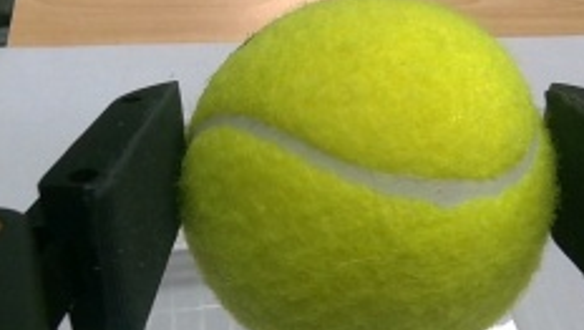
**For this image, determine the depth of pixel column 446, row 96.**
About 0.068 m.

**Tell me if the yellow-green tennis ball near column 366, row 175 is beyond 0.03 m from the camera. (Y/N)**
Y.

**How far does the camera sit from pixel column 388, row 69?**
About 0.068 m.

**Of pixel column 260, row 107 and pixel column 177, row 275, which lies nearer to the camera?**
Pixel column 260, row 107.

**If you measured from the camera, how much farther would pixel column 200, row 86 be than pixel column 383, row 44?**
About 0.206 m.

